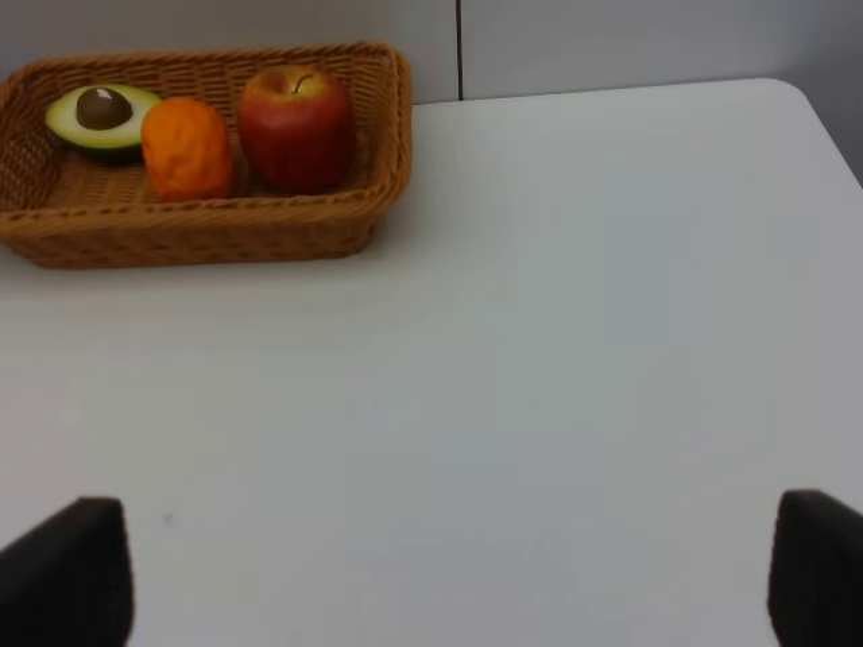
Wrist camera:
left/right shift for the light basket near column 201, row 228 (cm): left by 14.4
sensor-to-light basket near column 201, row 228 distance (cm): 50.4
